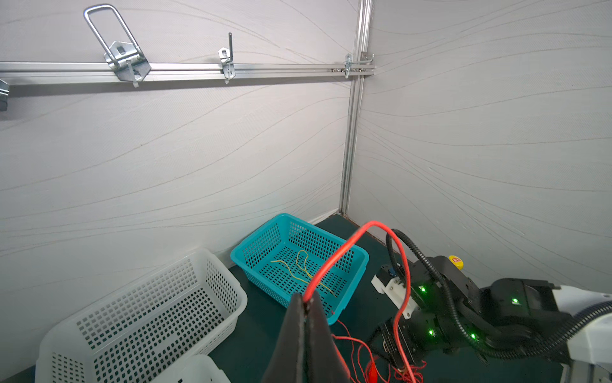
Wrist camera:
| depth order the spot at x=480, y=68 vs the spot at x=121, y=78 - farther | the spot at x=480, y=68 |
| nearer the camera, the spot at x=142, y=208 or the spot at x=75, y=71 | the spot at x=75, y=71 |
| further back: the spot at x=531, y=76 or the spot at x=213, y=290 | the spot at x=213, y=290 |
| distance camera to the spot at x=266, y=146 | 66.0 cm |
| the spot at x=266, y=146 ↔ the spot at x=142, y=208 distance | 35.1 cm |
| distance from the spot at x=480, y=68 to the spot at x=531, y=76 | 9.6 cm |
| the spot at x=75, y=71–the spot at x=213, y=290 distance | 55.3 cm |
